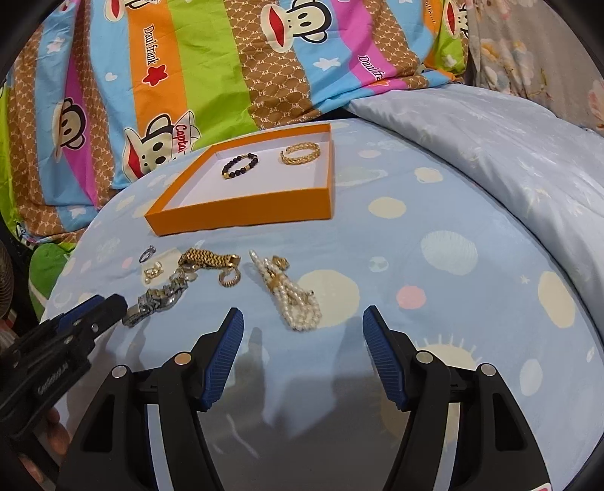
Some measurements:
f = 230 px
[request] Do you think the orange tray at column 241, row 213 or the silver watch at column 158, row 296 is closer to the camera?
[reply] In the comparison between the orange tray at column 241, row 213 and the silver watch at column 158, row 296, the closer to the camera is the silver watch.
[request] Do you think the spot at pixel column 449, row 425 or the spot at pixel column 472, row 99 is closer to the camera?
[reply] In the comparison between the spot at pixel column 449, row 425 and the spot at pixel column 472, row 99, the closer to the camera is the spot at pixel column 449, row 425.
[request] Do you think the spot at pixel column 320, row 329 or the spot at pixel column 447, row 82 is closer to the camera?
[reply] In the comparison between the spot at pixel column 320, row 329 and the spot at pixel column 447, row 82, the closer to the camera is the spot at pixel column 320, row 329.
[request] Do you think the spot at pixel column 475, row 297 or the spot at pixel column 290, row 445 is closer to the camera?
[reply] In the comparison between the spot at pixel column 475, row 297 and the spot at pixel column 290, row 445, the closer to the camera is the spot at pixel column 290, row 445.
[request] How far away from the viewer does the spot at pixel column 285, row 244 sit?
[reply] The camera's distance to the spot at pixel column 285, row 244 comes out to 18.7 cm.
